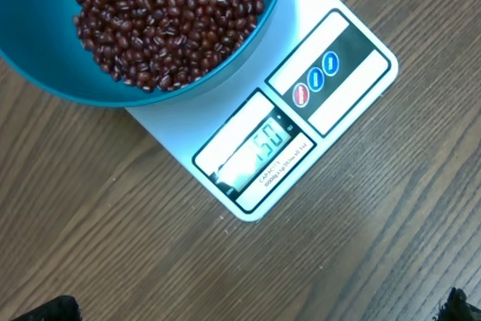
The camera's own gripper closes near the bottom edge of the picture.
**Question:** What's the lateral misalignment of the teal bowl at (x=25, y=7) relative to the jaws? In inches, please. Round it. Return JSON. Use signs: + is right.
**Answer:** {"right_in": -6}

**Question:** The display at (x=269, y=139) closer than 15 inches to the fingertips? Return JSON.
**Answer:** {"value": true}

